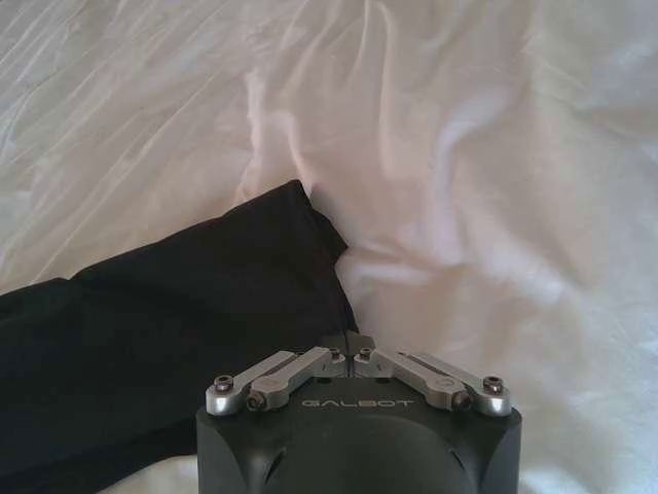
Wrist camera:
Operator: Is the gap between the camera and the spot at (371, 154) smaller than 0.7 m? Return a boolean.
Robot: true
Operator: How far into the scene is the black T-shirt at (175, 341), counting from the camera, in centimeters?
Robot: 27.9 cm
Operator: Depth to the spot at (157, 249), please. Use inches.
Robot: 12.8 in
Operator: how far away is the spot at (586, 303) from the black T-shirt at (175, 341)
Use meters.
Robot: 0.253 m
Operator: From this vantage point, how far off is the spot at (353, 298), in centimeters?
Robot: 27.3 cm
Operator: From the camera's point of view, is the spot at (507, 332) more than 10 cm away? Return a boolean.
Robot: true
